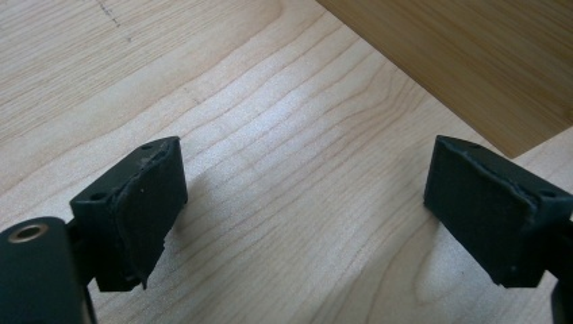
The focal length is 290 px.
Between the spot at pixel (497,173) and the spot at pixel (500,288), which is further from where the shot was taken?
The spot at pixel (500,288)
Between the spot at pixel (469,309) and the spot at pixel (372,115), which is further from where the shot was taken?
The spot at pixel (372,115)
Work out how far the spot at pixel (214,38) is from the camera's viewpoint.
12.7 cm
Checking: how far is the spot at pixel (425,96) from my camera right now?
11.6 cm
What distance separates the spot at pixel (22,68) from the camera?
11.9 cm
